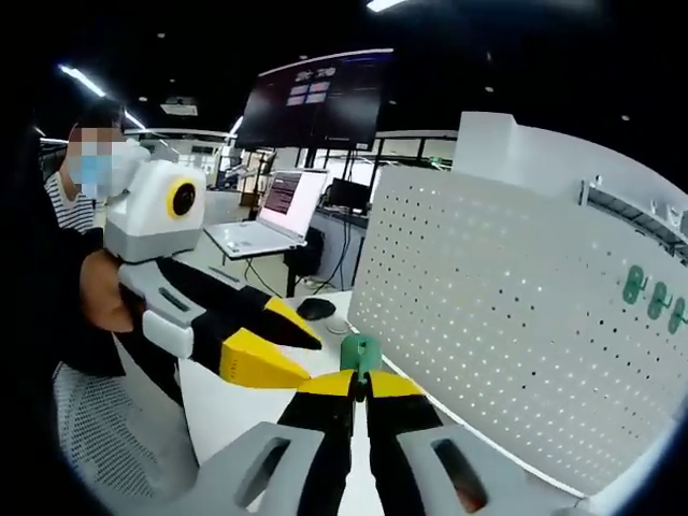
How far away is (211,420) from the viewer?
0.672ft

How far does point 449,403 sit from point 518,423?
0.130m

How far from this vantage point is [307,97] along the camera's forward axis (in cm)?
56.4

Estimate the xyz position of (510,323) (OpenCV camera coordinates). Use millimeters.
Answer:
(203, 78, 244)

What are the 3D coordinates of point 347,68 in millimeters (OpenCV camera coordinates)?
(-26, -582, 491)

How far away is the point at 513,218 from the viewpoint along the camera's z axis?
0.788 feet

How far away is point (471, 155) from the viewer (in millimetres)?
2322

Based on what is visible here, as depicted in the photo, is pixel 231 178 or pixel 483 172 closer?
pixel 483 172

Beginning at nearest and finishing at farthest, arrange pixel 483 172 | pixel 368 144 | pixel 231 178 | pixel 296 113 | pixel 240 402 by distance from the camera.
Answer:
pixel 240 402
pixel 368 144
pixel 296 113
pixel 483 172
pixel 231 178

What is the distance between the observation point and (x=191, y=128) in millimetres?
3602

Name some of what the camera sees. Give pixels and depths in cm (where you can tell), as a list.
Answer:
- mouse (317, 309): 54.5 cm
- green hook assembly (361, 352): 12.5 cm
- big screen (317, 102): 55.3 cm
- laptop (274, 210): 81.0 cm
- hooks (657, 300)
- mounting plate (516, 333): 23.5 cm

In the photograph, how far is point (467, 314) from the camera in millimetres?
297

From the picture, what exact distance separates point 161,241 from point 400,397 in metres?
0.158

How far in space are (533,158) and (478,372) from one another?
2.822 meters

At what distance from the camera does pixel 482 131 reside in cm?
216.3

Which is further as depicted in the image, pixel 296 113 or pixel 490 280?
pixel 296 113

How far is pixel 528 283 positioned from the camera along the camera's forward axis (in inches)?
8.89

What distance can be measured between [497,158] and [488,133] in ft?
1.199
